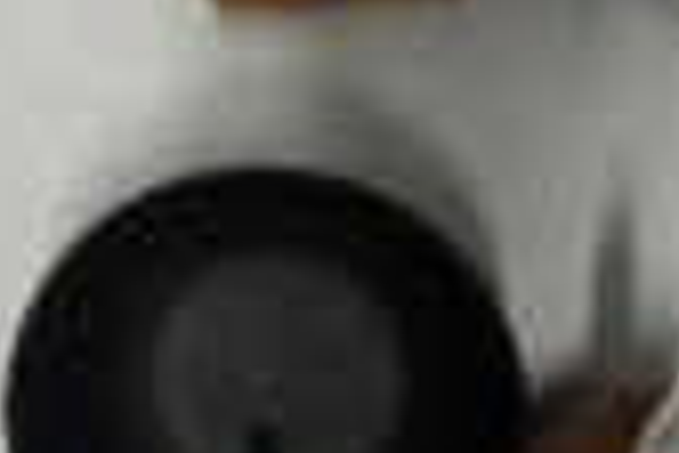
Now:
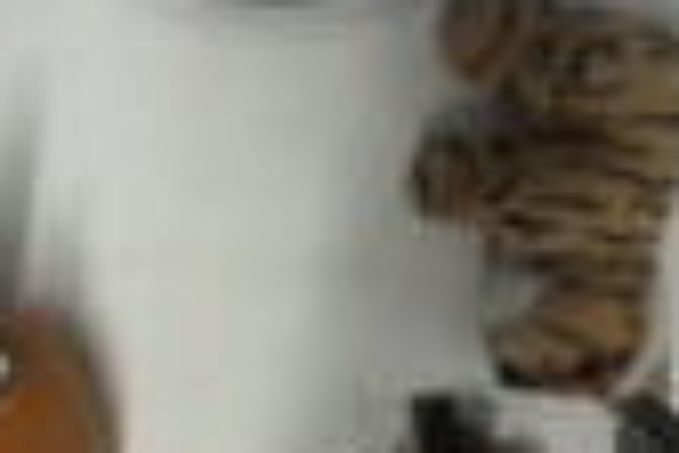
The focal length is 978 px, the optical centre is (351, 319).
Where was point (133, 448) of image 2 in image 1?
out of view
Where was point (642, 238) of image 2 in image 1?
out of view
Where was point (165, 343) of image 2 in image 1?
out of view
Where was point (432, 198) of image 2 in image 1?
out of view
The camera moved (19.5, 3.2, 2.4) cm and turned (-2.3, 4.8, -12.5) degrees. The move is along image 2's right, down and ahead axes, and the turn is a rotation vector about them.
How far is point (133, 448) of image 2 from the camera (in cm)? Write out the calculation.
Same point in image 1: out of view, so can't triangulate
Depth by eye ≈ 38.2 cm
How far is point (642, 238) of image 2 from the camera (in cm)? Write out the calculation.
Same point in image 1: out of view, so can't triangulate
Depth by eye ≈ 31.9 cm
